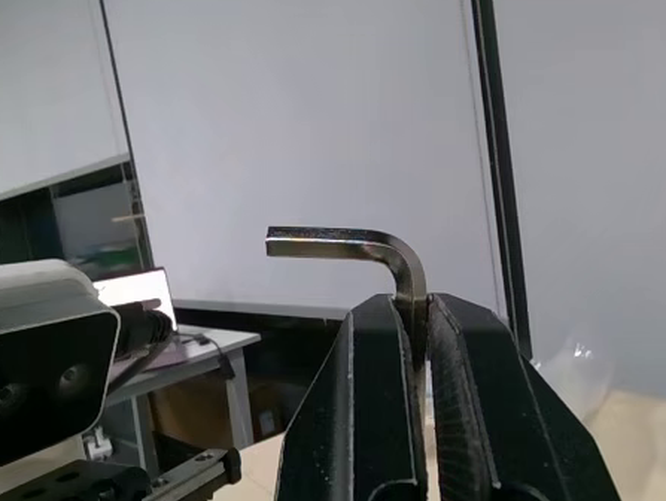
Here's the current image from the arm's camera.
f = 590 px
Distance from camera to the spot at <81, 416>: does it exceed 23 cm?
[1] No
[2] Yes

[1] No

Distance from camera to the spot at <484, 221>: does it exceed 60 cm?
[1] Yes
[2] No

[1] Yes

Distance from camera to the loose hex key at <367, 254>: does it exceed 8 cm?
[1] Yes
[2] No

[1] Yes

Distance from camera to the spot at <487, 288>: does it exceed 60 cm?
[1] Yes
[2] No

[1] Yes

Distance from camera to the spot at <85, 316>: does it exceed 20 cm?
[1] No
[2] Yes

[1] No

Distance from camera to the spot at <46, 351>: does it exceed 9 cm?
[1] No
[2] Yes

[2] Yes

